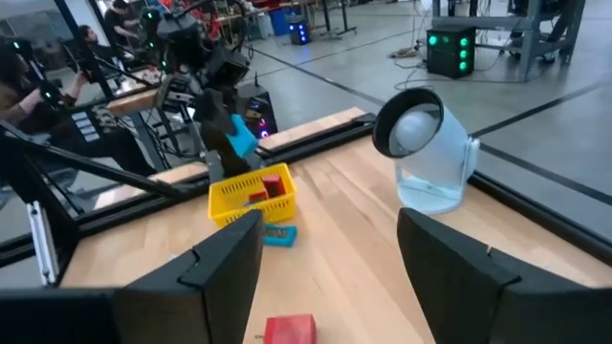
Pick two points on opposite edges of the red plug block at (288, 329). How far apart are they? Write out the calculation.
Actual span ~ 5.6 cm
Edge pixels: (266, 329), (315, 329)
Apparent span = 315 - 266 = 49 px
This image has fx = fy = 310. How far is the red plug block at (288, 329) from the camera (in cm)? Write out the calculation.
Depth = focal length * actual span / apparent span = 310 * 5.6 / 49 = 35.4 cm
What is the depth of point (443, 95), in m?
3.002
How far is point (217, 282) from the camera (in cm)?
6.6
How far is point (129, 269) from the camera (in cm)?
52.4
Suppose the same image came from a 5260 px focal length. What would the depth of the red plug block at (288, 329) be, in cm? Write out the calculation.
Depth = focal length * actual span / apparent span = 5260 * 5.6 / 49 = 601.1 cm
